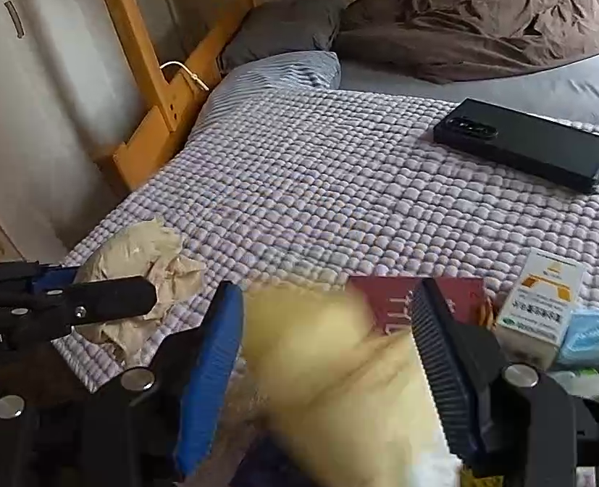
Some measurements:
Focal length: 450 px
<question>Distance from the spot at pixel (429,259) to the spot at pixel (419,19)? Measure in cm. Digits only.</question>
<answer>140.0</answer>
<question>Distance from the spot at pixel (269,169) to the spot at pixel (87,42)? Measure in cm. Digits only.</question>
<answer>142.2</answer>
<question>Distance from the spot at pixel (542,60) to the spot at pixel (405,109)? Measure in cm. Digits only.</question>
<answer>107.8</answer>
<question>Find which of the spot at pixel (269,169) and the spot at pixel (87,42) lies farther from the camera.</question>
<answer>spot at pixel (87,42)</answer>
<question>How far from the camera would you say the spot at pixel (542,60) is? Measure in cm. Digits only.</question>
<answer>117.4</answer>
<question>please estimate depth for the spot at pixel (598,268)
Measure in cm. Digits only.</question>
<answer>24.5</answer>
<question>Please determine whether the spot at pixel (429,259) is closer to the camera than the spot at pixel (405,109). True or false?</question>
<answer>true</answer>
